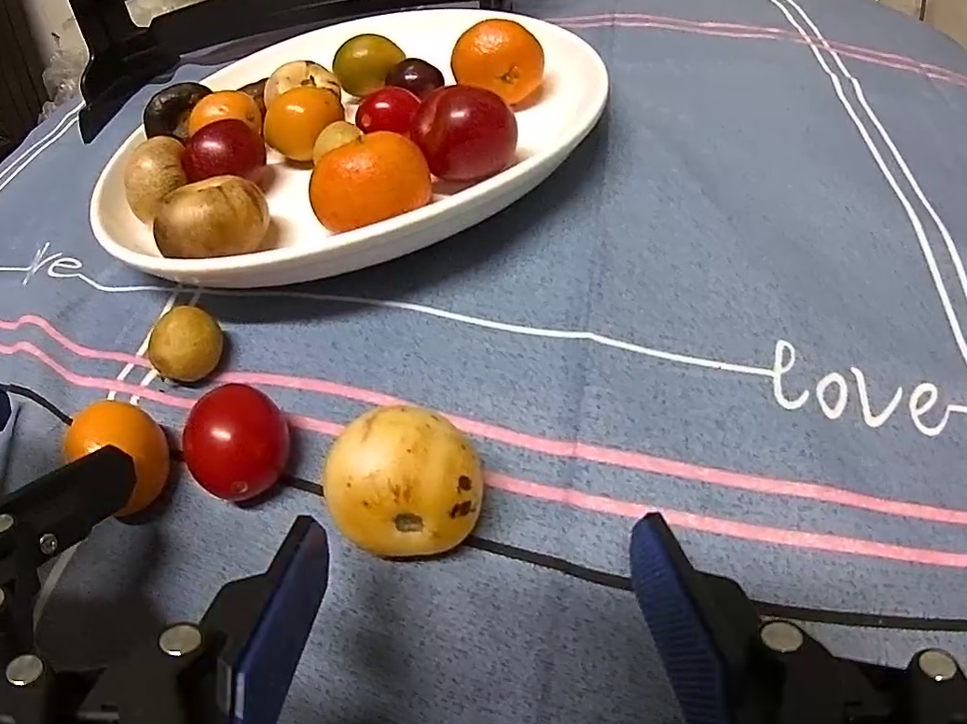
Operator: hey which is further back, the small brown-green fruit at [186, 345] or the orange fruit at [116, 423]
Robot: small brown-green fruit
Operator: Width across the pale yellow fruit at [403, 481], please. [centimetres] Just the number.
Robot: 3.7
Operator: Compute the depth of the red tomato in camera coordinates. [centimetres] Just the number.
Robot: 14.1
